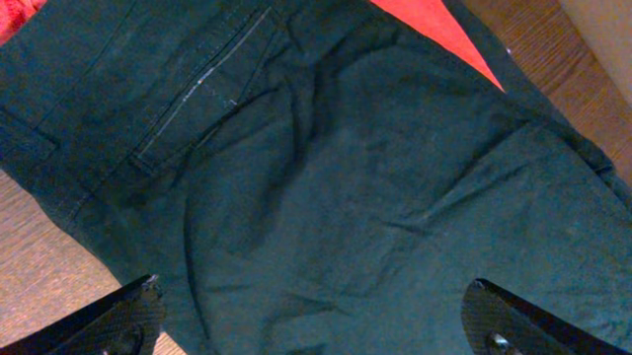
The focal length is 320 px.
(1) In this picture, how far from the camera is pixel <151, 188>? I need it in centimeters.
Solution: 20 centimeters
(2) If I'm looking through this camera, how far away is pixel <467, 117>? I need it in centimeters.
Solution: 24 centimeters
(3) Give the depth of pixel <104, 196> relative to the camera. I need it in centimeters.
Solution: 20 centimeters
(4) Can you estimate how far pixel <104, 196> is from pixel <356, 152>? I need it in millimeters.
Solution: 165 millimeters
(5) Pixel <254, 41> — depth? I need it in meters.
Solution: 0.21 meters
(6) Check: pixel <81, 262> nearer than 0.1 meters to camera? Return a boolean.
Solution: false
